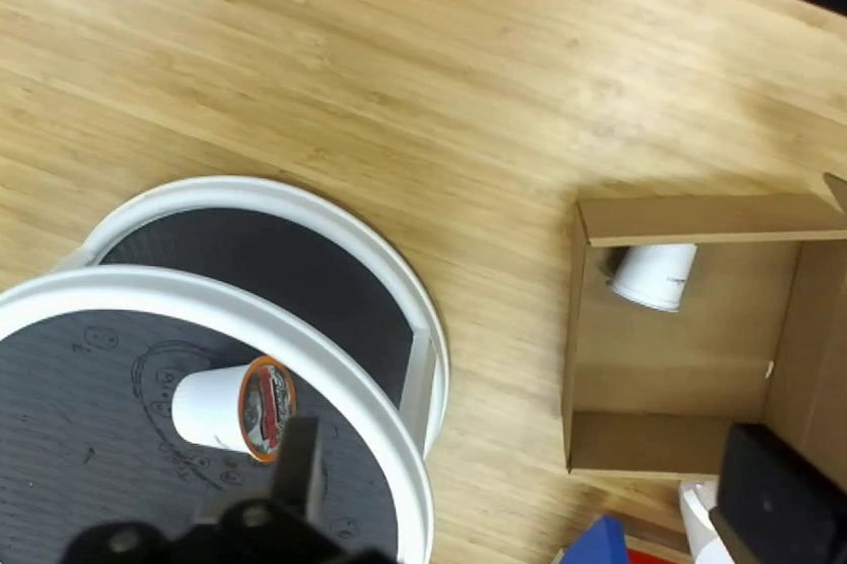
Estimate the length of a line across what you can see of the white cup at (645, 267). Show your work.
True size ≈ 3.9 cm
Opposite edges: (622, 260), (685, 280)
Size in pixels = √((685 - 622)² + (280 - 260)²) = 66 px
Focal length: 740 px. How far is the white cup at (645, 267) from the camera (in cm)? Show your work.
Depth = focal length · true size / size in pixels = 740 · 3.9 / 66 = 43.7 cm
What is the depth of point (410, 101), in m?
0.463
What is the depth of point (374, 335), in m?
0.514
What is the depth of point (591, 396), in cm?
54.9
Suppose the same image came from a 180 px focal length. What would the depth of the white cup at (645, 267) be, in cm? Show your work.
Depth = focal length · true size / size in pixels = 180 · 3.9 / 66 = 10.6 cm
